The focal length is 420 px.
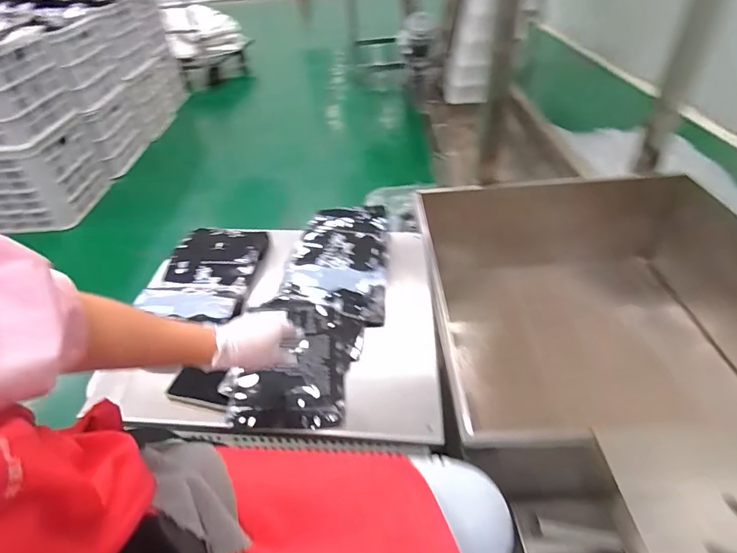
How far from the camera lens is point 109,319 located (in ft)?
1.326

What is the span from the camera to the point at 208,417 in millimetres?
639

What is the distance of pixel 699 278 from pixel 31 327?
147.8 centimetres

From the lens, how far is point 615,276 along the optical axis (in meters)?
1.348

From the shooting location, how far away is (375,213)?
0.972 metres

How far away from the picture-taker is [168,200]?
2.088 m

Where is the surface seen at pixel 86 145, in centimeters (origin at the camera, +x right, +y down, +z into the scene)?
(-115.1, -53.2, 163.5)

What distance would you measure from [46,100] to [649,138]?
6.388 feet

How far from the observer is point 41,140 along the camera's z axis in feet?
4.491

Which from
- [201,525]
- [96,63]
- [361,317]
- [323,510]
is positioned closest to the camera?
[201,525]

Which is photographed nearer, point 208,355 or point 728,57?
point 208,355

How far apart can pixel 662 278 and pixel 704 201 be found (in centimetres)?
24.0

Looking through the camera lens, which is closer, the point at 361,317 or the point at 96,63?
the point at 361,317

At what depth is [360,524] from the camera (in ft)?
1.239

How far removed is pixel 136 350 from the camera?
0.429 m

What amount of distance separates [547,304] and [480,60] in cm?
104.1

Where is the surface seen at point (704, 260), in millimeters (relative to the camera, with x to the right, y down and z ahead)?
(904, -46, 1200)

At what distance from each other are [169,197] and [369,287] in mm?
1697

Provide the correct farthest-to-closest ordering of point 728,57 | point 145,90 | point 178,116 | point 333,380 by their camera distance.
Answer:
point 178,116, point 145,90, point 728,57, point 333,380

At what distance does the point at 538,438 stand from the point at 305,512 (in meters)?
0.397

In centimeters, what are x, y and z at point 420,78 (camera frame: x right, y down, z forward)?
(26.7, -103.2, 219.5)

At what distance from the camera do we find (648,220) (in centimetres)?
124.0

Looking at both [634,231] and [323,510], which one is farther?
[634,231]
